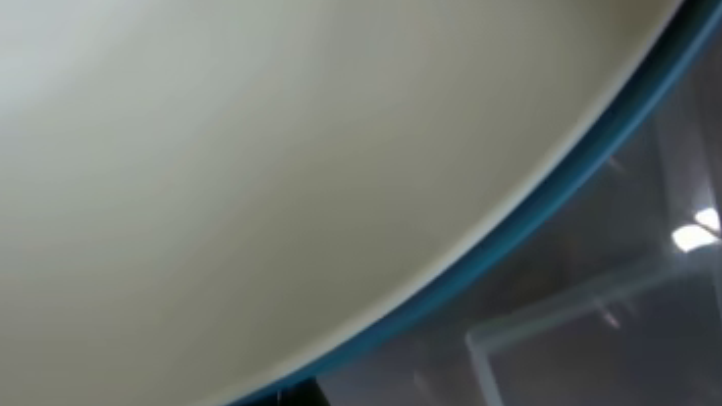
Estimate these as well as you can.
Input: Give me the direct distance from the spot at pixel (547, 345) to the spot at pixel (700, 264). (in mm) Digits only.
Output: 44
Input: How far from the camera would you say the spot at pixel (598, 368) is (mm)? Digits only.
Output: 185
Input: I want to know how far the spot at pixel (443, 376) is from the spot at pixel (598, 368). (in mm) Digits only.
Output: 42
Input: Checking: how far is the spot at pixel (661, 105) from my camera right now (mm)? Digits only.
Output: 162
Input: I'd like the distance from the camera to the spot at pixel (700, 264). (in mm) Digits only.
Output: 180
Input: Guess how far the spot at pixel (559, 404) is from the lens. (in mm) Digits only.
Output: 186
